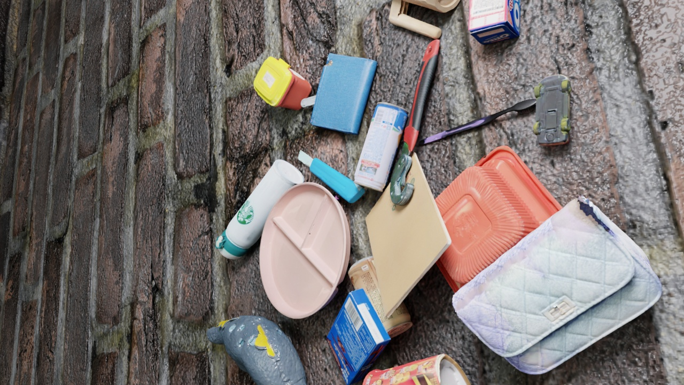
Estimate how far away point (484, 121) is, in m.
0.70
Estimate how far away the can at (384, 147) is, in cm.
78.1
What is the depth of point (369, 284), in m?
0.71
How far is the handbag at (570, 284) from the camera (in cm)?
55.1
